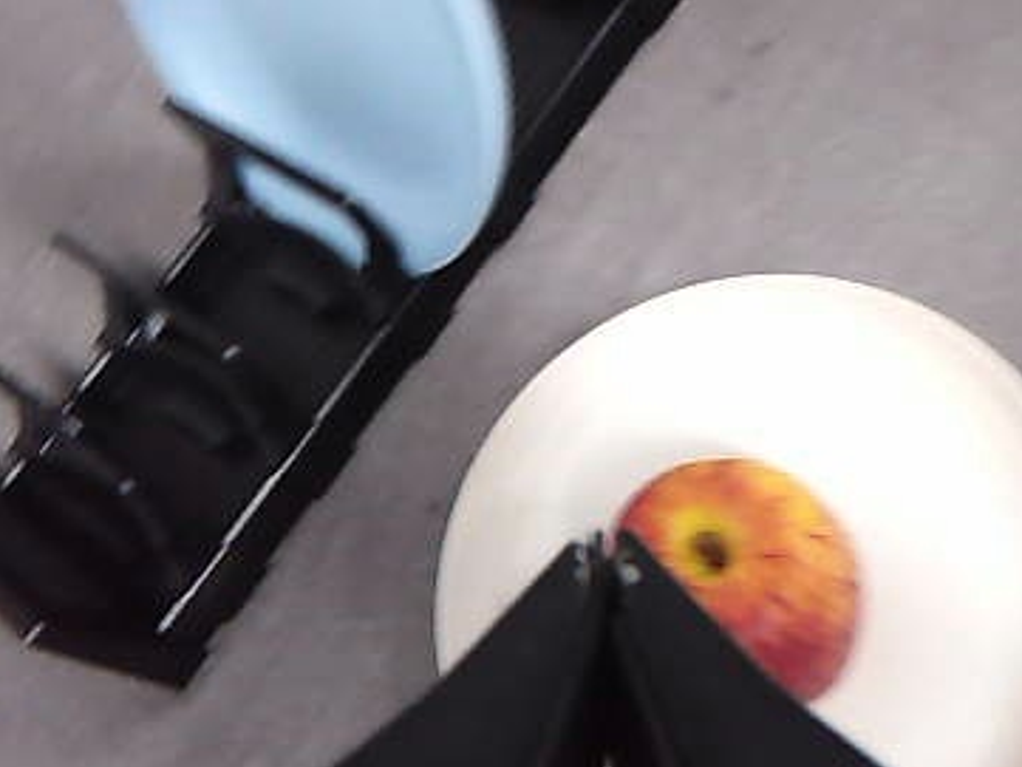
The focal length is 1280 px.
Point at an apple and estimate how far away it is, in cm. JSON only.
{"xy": [737, 527], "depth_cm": 35.9}
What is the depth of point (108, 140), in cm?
61.2
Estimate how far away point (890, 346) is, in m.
0.427
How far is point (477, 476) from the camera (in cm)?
44.2
